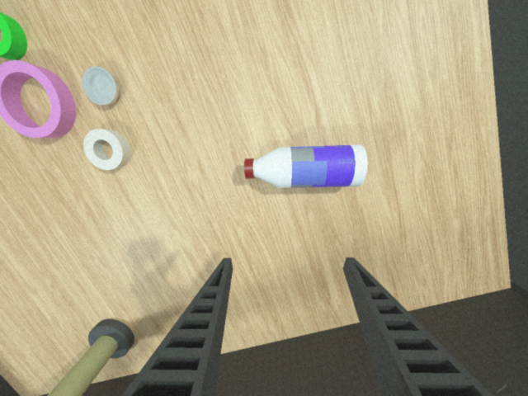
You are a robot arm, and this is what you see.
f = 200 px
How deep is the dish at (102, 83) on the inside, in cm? 1
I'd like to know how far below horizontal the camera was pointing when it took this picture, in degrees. 74
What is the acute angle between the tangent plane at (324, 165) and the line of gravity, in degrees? 79
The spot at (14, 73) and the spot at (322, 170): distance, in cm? 46
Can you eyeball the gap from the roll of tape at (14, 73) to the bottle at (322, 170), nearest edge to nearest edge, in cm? 28
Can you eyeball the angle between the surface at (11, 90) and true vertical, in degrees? 0
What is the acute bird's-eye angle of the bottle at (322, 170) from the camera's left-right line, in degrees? 2
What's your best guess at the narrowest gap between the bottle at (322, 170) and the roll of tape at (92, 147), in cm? 20
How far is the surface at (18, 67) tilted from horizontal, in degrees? 1
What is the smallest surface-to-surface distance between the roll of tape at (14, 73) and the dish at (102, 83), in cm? 3
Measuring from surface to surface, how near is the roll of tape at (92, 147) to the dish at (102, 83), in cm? 3
